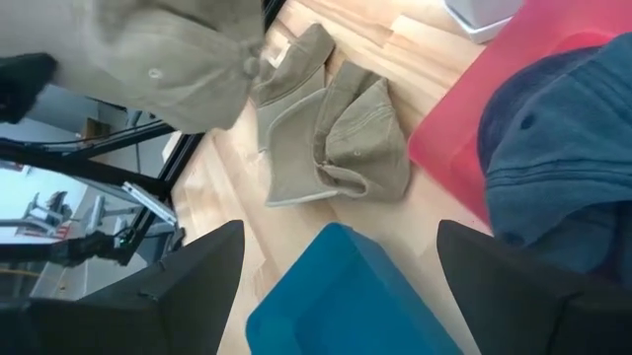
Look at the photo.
Operator: What distance is the point at (299, 96) from the camera at? Tell me briefly.
Robot: Estimated at 48.6 cm.
Operator: What distance is the point at (396, 333) from the camera at? Tell me briefly.
Robot: Estimated at 31.7 cm.
Operator: What distance is the point at (78, 121) from the camera at? Tell me briefly.
Robot: Estimated at 506.3 cm.
Operator: What distance is the point at (115, 288) from the camera at? Tell me briefly.
Robot: Estimated at 6.2 cm.
